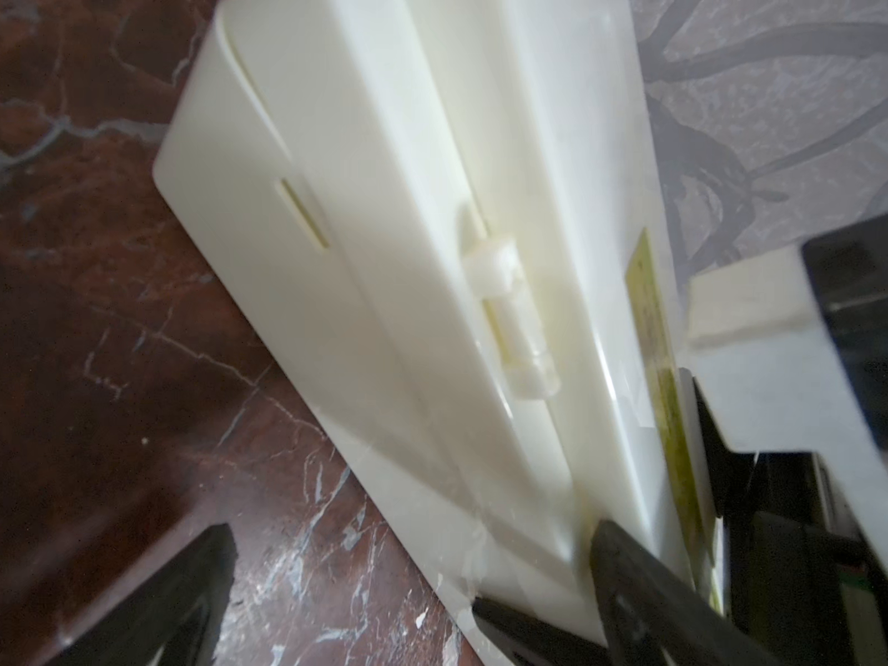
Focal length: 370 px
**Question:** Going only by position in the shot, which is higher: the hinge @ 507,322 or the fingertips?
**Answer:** The hinge @ 507,322.

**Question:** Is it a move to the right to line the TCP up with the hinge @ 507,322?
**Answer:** Yep.

